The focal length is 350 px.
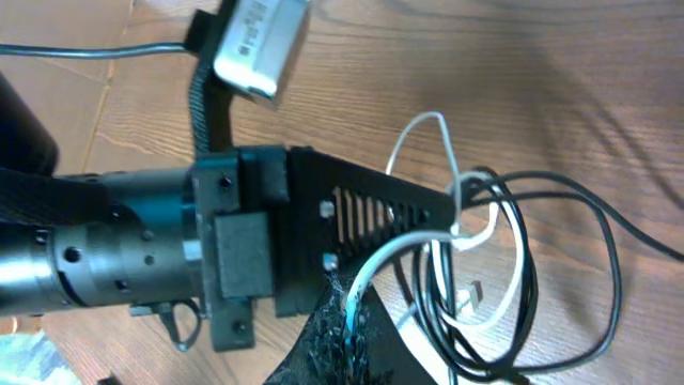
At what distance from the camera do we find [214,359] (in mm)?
455

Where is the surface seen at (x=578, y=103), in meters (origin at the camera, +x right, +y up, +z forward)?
(0.193, 0.070, 0.276)

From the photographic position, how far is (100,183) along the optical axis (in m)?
0.131

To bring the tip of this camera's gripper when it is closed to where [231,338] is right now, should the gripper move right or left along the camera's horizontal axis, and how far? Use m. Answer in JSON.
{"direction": "left", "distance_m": 0.033}

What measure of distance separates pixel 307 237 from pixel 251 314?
33 mm

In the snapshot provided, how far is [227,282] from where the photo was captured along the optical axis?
0.103 meters

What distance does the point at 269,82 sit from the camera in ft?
0.420

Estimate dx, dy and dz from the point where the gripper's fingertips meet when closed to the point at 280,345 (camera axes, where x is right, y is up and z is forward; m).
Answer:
(-0.067, -0.144, 0.304)

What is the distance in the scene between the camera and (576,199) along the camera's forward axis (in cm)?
26.6

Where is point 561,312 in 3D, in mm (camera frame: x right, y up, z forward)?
(168, -92, 259)

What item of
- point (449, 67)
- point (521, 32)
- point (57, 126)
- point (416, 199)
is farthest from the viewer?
point (57, 126)

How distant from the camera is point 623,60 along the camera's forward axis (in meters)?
0.264

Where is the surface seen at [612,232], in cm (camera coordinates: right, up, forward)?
(20.0, -3.0, 25.0)

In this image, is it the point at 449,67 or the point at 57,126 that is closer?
the point at 449,67

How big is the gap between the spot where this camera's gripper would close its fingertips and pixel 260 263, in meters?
0.029

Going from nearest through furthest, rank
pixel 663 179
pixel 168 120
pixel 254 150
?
pixel 254 150
pixel 663 179
pixel 168 120

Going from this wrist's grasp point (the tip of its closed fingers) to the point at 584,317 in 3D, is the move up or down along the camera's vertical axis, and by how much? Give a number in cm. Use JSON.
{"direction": "down", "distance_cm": 5.8}

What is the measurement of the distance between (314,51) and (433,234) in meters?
0.364

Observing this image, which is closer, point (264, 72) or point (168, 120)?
point (264, 72)

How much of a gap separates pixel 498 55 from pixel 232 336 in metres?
0.326

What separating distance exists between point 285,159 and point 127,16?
3.062 ft

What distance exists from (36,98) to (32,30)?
13.4 centimetres

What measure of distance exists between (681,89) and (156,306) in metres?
0.351

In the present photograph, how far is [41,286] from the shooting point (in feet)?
0.396

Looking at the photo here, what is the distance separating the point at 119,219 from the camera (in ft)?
0.408

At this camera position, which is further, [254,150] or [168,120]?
[168,120]

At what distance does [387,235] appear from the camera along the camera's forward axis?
14.9 cm
